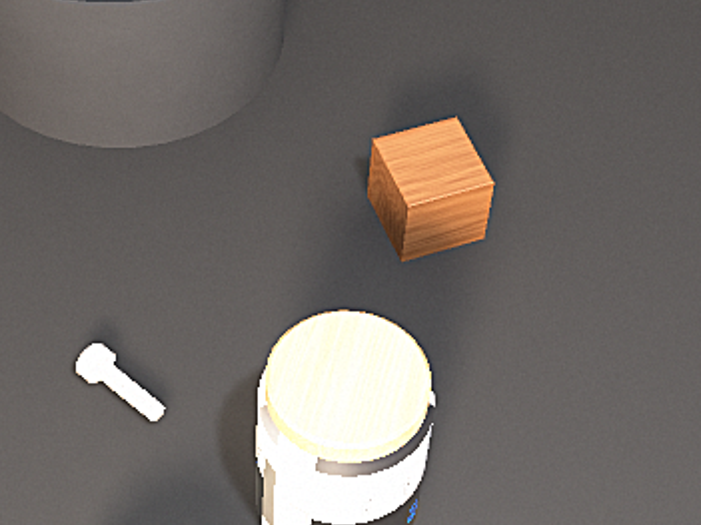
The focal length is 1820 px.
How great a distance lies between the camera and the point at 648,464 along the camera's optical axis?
0.925 meters

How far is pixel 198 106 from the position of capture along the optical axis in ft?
3.357

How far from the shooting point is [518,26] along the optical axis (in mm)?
1107

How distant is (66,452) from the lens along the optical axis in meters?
0.910

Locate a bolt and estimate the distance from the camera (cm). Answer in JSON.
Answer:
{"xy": [104, 370], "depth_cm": 92.5}

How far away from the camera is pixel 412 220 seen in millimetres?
965

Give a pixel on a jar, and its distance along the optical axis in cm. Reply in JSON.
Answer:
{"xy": [342, 438], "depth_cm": 79.2}

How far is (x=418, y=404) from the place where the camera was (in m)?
0.805

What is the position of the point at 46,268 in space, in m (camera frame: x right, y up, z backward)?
(-0.163, -0.003, -0.978)

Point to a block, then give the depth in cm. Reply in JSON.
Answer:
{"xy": [430, 188], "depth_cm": 96.1}

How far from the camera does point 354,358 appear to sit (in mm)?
818

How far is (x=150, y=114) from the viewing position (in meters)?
1.012

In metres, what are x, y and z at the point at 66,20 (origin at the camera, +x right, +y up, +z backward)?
(-0.148, 0.126, -0.949)
